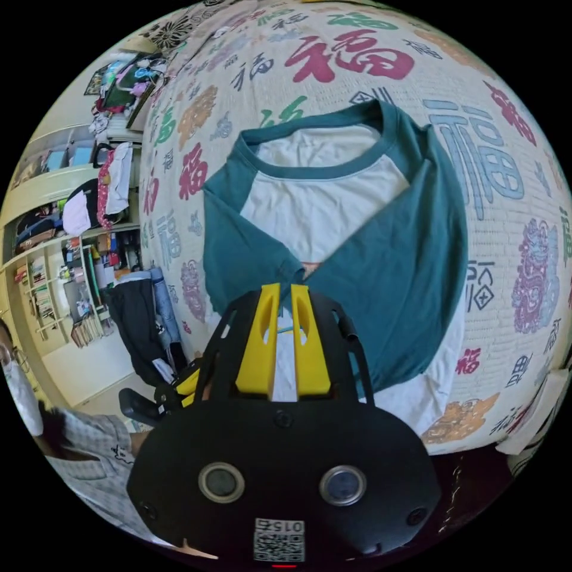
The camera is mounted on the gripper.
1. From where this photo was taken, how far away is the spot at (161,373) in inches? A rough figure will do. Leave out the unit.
14
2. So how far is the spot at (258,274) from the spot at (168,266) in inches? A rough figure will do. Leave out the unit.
11
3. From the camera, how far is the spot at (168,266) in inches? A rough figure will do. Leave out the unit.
13
